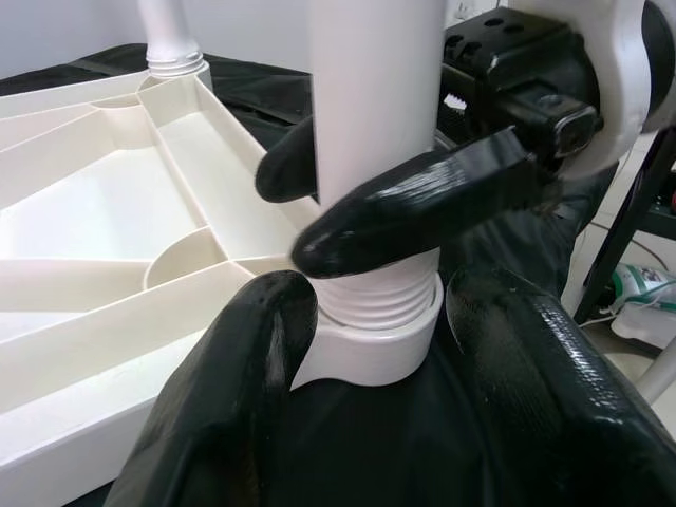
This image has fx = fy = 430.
- Which of the spot at (x=397, y=381) and the spot at (x=47, y=490) is at the greater distance from the camera?
- The spot at (x=397, y=381)
- distance from camera to the spot at (x=454, y=128)? [cm]
- 14.9 centimetres
- I'd like the distance from the camera to the spot at (x=532, y=348). [cm]
- 6.6 centimetres
- Camera distance of the spot at (x=513, y=205)? [cm]
- 11.0 centimetres
- I need to know which is nearer the camera, the spot at (x=634, y=361) or the spot at (x=339, y=82).
- The spot at (x=339, y=82)
